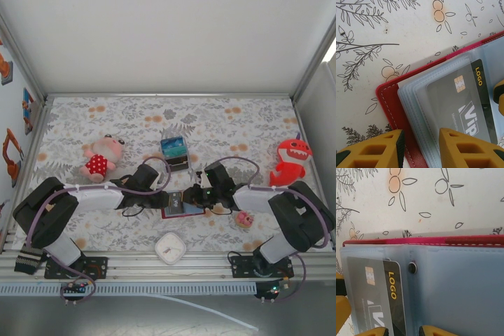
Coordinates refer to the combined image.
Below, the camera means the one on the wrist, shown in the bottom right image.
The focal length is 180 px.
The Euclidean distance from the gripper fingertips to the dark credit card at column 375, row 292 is 3.4cm.
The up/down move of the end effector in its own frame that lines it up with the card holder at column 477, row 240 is 5.0cm up.
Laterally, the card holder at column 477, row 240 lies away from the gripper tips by 2.9cm to the right.
